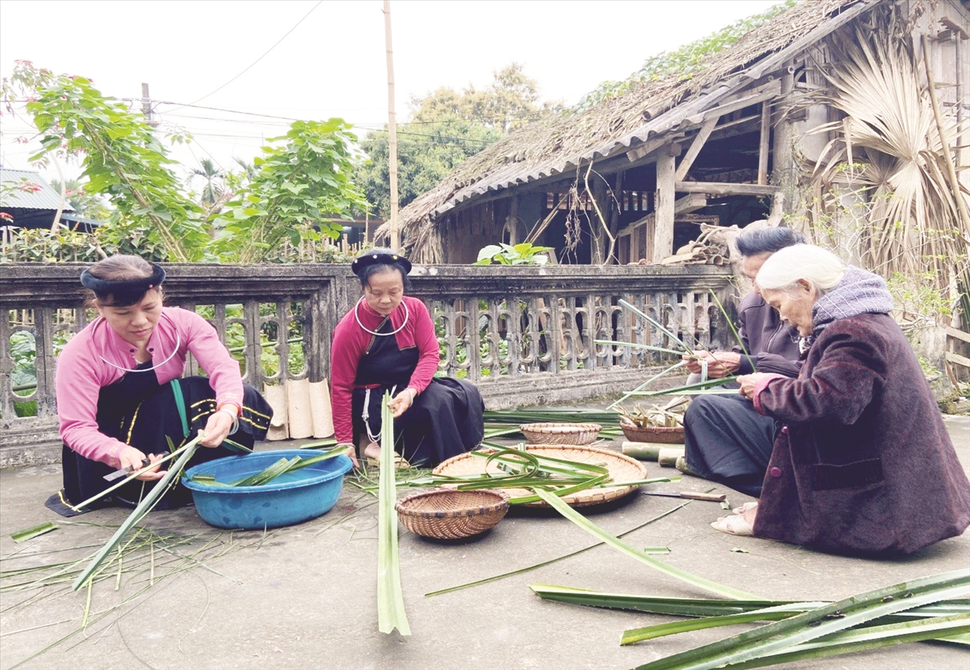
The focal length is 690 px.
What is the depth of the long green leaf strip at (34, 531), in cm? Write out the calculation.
Opposite edges: (12, 539), (56, 524)
True size ≈ 19.1 cm
Size in pixels = √((56 − 12)² + (539 − 524)²) = 46 px
Depth = focal length × true size / size in pixels = 690 × 19.1 / 46 = 286.5 cm
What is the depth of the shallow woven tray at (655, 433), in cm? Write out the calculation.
Opposite edges: (621, 429), (684, 435)
True size ≈ 38.1 cm
Size in pixels = √((684 − 621)² + (435 − 429)²) = 63 px
Depth = focal length × true size / size in pixels = 690 × 38.1 / 63 = 417.3 cm
